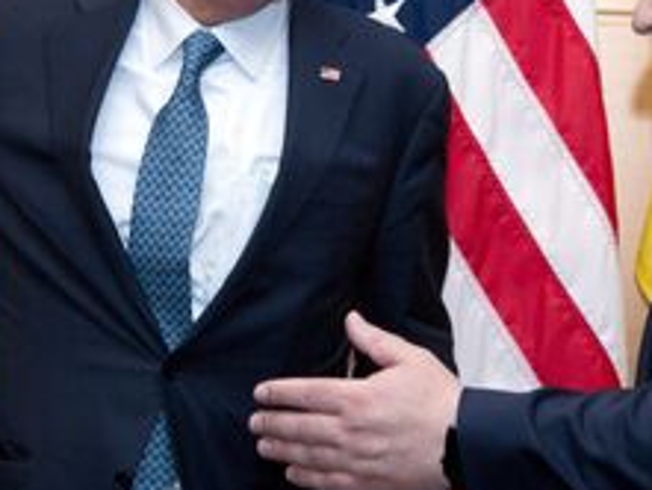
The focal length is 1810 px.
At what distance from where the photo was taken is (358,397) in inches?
61.1

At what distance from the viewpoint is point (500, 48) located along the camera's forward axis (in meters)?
2.59

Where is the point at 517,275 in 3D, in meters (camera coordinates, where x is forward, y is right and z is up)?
(2.58, 0.27, -0.04)

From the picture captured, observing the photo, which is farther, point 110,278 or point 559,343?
point 559,343

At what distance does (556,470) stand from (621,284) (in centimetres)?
116

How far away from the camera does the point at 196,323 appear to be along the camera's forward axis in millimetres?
2005

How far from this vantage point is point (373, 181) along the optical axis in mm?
2097

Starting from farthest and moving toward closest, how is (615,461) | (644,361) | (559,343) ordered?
(559,343) → (644,361) → (615,461)

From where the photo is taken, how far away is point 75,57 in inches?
82.9

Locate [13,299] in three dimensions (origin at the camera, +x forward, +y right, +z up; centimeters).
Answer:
(206, -36, -6)

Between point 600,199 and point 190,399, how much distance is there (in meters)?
0.83

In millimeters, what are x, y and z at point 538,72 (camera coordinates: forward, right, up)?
(2587, 302, 246)

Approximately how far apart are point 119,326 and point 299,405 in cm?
49

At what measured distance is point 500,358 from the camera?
2.58m

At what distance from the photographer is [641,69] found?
2849 mm

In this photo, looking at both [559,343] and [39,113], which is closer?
[39,113]

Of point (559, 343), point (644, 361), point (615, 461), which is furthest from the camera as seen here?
point (559, 343)

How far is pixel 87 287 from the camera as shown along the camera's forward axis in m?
2.02

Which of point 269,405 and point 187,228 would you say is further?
point 187,228

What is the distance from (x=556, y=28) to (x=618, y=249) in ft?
1.11

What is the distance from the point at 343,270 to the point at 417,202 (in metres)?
0.14

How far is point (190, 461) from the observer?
6.56 feet

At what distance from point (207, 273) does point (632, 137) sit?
1021 millimetres
